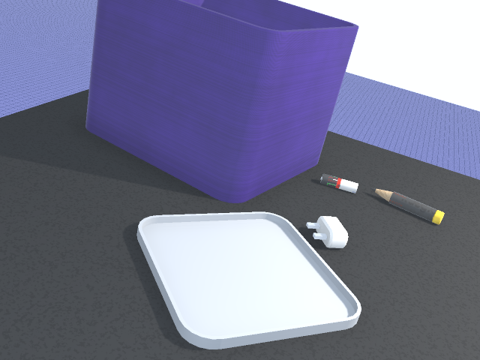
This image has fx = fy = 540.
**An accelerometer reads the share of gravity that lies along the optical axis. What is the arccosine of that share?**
roughly 65°

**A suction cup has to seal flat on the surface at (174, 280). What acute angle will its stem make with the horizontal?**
roughly 90°

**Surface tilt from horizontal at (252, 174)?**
roughly 90°

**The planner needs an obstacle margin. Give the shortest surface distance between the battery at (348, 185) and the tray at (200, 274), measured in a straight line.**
roughly 5.8 inches

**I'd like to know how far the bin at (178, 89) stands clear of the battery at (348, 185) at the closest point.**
roughly 1.2 inches

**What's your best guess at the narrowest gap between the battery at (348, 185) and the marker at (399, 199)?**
roughly 0.7 inches

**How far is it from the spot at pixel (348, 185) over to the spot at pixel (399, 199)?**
roughly 2.8 inches

